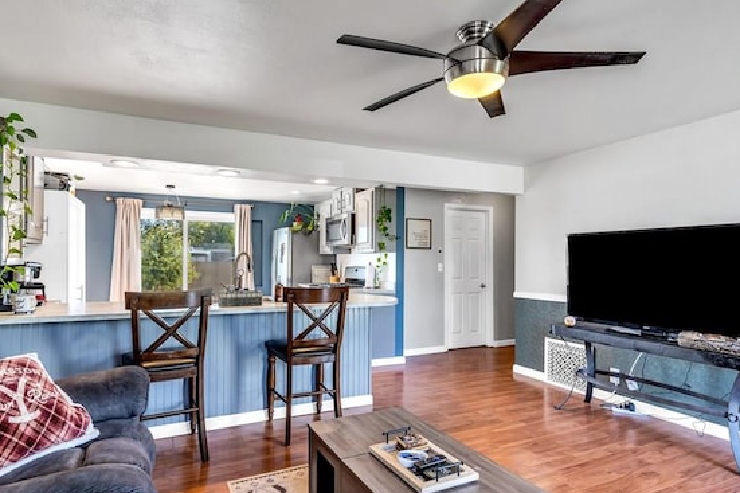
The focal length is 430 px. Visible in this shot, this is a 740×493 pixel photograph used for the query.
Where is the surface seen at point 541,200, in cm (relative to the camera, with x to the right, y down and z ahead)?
(178, -47, 459)

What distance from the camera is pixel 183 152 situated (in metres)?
3.23

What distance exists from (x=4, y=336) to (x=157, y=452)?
1179 mm

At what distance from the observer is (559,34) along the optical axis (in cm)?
206

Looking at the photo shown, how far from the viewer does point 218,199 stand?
6.89 meters

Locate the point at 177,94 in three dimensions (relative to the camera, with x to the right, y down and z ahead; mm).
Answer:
(-1212, -952, 2674)

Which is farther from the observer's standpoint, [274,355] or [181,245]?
[181,245]

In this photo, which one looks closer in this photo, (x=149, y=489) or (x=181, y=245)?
(x=149, y=489)

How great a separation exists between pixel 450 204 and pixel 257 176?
2.93 meters

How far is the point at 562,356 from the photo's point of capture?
4172 millimetres

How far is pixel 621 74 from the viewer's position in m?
2.53

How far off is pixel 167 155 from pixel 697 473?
402cm

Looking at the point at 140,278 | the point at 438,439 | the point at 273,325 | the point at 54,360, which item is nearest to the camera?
the point at 438,439

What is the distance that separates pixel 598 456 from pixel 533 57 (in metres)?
2.42

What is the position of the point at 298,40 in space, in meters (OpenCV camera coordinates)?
(-0.34, -0.98, 2.06)

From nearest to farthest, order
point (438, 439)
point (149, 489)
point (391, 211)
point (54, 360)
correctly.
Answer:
point (149, 489) < point (438, 439) < point (54, 360) < point (391, 211)

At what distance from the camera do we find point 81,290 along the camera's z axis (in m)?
4.43

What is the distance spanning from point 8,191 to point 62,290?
150cm

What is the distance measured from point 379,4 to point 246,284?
572 cm

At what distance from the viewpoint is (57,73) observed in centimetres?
235

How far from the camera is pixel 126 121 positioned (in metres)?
3.04

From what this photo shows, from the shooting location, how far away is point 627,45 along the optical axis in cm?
219

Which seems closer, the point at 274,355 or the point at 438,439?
the point at 438,439
